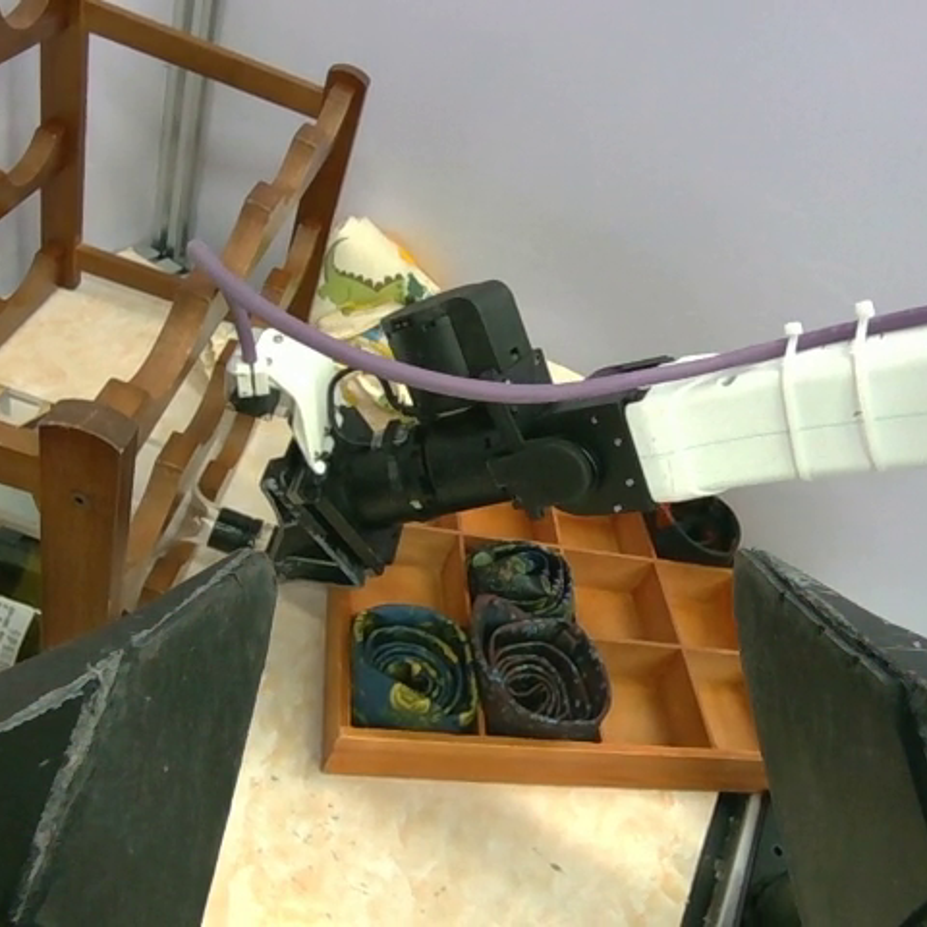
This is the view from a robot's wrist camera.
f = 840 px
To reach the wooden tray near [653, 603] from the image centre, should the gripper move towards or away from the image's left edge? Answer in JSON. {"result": "away from"}
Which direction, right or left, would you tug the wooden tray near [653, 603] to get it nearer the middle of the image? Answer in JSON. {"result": "left"}
